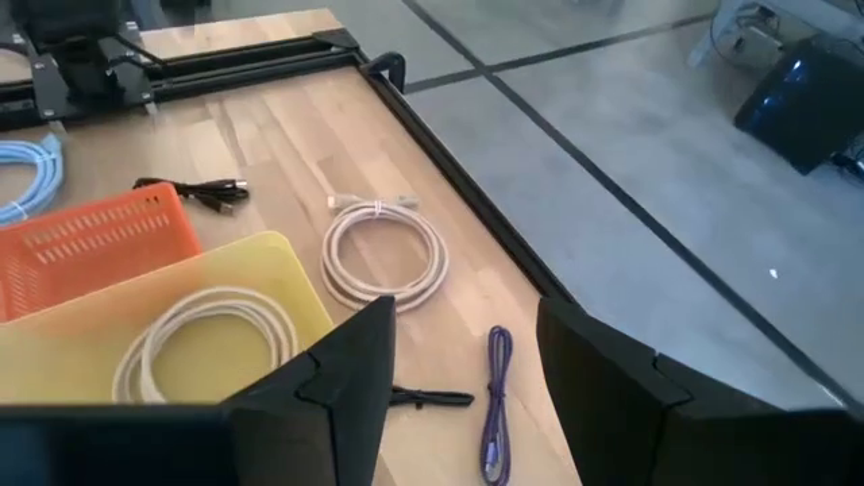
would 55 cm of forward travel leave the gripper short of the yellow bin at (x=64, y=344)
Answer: No
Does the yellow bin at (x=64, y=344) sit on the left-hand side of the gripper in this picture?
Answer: Yes
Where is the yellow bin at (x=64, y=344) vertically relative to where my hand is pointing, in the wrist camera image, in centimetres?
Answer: down 16.4
